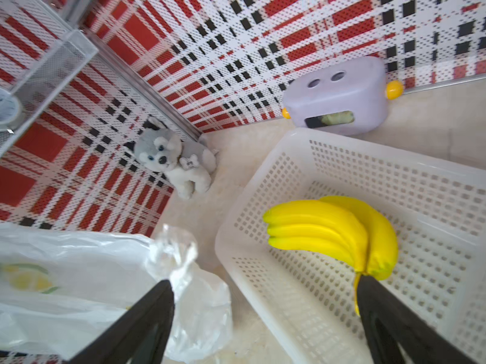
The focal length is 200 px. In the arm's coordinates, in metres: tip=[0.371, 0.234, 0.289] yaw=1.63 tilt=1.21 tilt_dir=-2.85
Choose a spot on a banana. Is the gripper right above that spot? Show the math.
Banana: pixel (326, 233)
Going straight down, the gripper lands at: (369, 338)
Offset right in the picture ~ -0.013 m
Offset up in the picture ~ 0.116 m
Picture right, in the arm's axes = (cos(yaw), sin(yaw)) = (cos(1.63), sin(1.63)) = (-0.059, 0.998)
Picture up, in the arm's axes = (-sin(yaw), cos(yaw)) = (-0.998, -0.059)
Move = offset right * picture right + offset up * picture up = -0.013 * (-0.059, 0.998) + 0.116 * (-0.998, -0.059) = (-0.115, -0.020) m
Target = tip + move = (0.371, 0.234) + (-0.115, -0.020) = (0.256, 0.214) m
Distance to move = sqrt((-0.115)**2 + (-0.020)**2) = 0.117 m
Lined up (within 0.02 m)? 0.117 >= 0.02, so no
